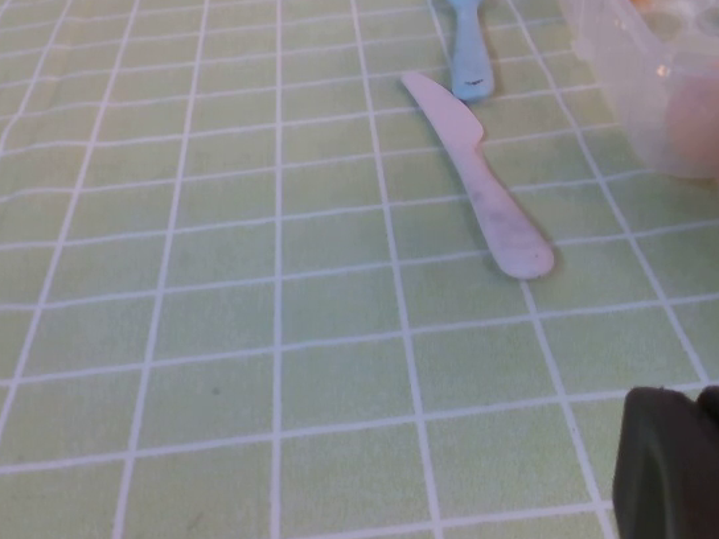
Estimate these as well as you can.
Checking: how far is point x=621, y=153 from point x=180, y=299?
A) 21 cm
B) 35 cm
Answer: A)
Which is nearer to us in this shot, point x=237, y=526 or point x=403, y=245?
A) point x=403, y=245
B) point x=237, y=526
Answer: B)
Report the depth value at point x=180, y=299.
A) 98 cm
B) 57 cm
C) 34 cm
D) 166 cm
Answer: C)
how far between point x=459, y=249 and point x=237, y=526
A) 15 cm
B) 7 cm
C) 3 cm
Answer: A)
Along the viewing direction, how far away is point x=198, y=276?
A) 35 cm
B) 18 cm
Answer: A)
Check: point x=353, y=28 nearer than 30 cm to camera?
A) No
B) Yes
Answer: A)
